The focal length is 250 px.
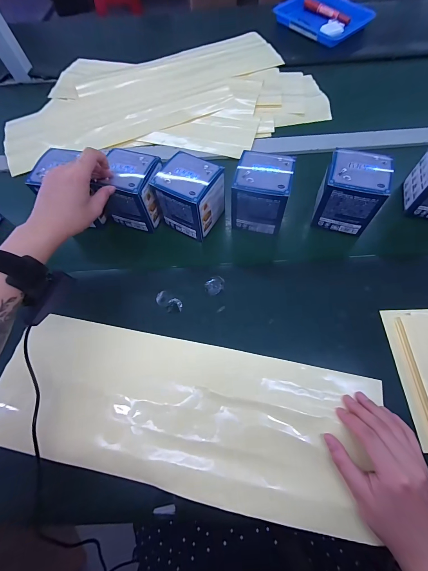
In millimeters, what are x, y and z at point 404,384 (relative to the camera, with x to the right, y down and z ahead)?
(238, 124, 313)

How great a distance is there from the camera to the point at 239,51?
642mm

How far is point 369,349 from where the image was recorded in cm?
33.6

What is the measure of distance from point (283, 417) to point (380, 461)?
9.8 centimetres

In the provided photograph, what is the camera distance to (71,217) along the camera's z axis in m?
0.302

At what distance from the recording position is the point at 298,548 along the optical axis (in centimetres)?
36.2

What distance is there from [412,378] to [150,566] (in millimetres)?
480

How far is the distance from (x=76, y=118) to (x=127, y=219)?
0.317 meters

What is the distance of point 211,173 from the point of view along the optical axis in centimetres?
35.8

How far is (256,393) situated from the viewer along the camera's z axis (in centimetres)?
31.5

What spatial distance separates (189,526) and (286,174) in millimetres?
556

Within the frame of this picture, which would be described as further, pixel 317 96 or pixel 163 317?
pixel 317 96

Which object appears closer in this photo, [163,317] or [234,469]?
[234,469]

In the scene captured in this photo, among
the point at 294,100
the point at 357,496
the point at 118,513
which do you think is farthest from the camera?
the point at 294,100

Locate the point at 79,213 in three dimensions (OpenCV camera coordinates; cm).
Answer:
(-16.3, -8.8, 30.9)

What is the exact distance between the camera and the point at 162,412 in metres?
0.310

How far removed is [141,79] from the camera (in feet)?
1.864

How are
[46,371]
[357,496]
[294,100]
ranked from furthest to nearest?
1. [294,100]
2. [46,371]
3. [357,496]

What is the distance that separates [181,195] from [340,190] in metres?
0.221

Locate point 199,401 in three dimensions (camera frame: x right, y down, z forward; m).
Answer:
(-0.017, 0.142, 0.313)

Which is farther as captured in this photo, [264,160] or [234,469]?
[264,160]

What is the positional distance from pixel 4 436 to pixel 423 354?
530mm

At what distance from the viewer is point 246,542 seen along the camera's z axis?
36.0 centimetres
